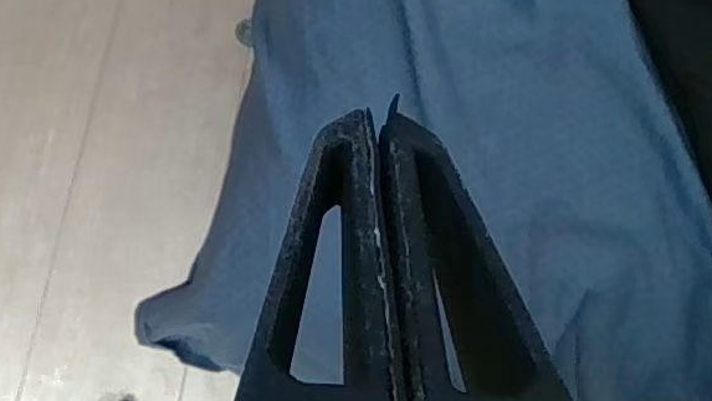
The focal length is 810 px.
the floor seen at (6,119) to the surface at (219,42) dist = 0.337 metres
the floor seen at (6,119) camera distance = 1.170 metres
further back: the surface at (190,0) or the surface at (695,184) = The surface at (190,0)
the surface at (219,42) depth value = 1.206 metres
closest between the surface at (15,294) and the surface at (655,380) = The surface at (655,380)
